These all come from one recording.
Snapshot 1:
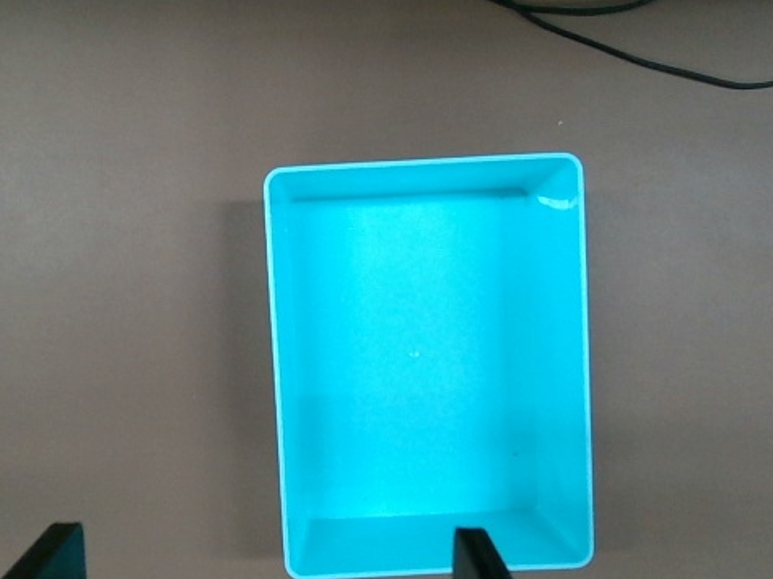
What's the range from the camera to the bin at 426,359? Close to 22.6 in.
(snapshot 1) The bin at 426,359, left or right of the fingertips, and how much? I'd say 4.5 in right.
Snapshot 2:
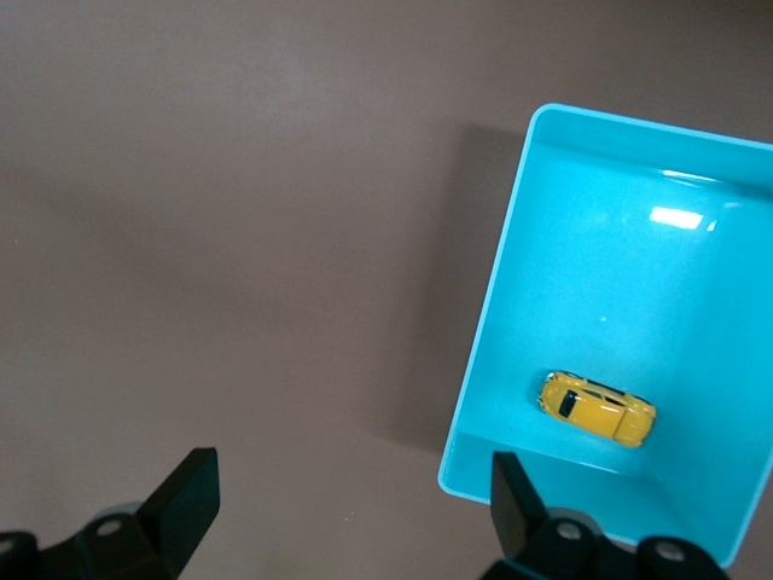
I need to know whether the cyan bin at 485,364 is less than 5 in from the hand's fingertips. No
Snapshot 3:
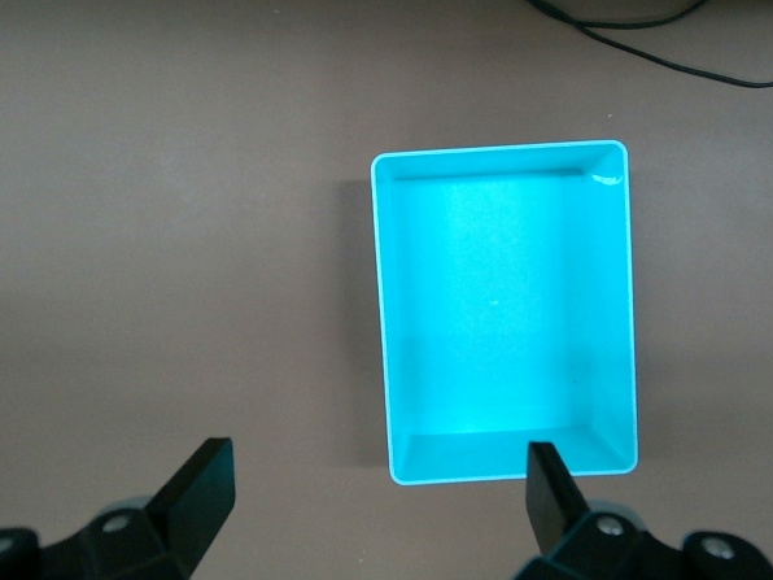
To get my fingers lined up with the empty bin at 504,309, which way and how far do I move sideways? 4.5 in right to line up with the empty bin at 504,309.
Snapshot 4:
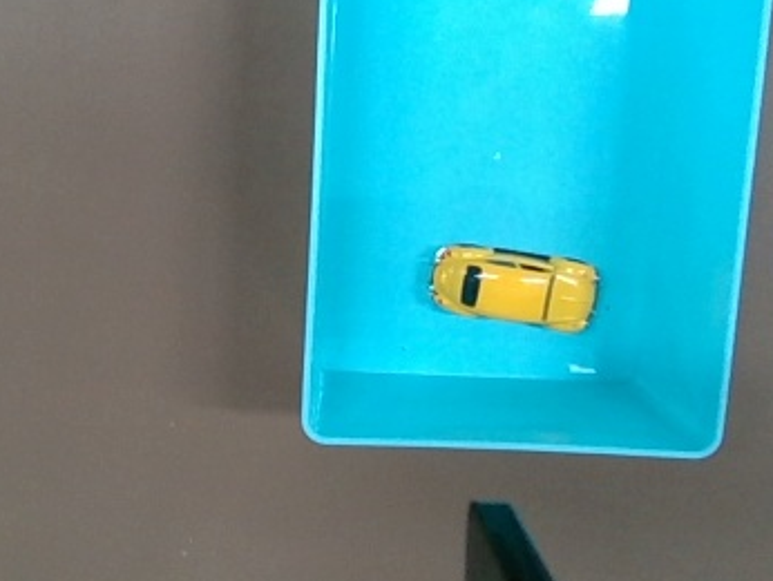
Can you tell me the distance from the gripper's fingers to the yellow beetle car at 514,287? Looks like 16.3 in.
